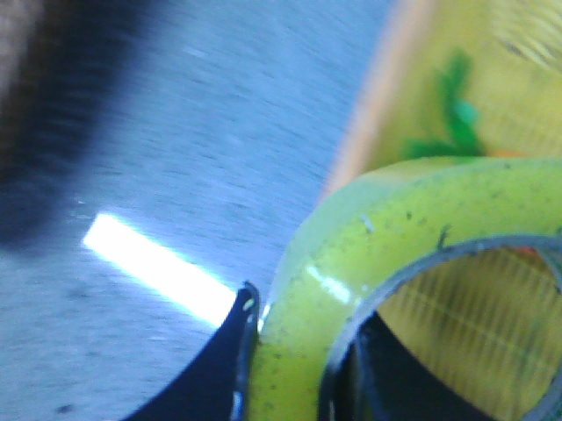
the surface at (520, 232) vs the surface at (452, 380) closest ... The surface at (520, 232)
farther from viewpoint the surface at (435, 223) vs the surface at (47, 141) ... The surface at (47, 141)
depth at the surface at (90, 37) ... 27.9 centimeters
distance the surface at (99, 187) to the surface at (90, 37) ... 9.8 centimeters
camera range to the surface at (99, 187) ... 27.0 centimeters
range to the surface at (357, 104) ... 25.8 centimeters
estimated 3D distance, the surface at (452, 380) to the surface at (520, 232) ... 18.6 centimeters
